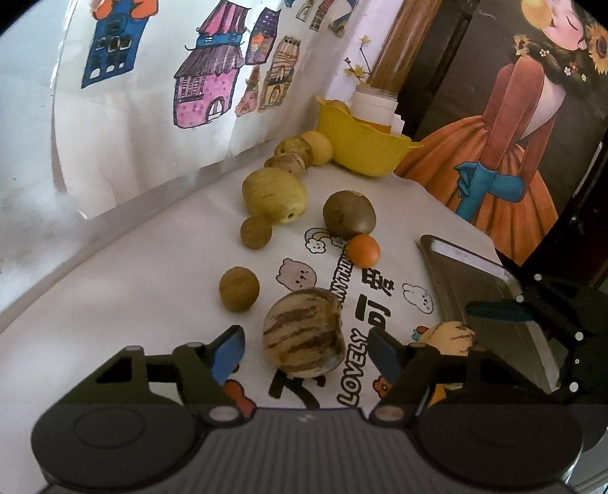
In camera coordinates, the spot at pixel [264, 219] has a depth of 236 mm.
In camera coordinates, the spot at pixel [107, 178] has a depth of 131 mm.
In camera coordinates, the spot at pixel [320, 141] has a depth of 419 mm.
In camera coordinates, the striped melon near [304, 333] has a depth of 137 mm.
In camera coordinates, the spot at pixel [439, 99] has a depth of 649 mm.
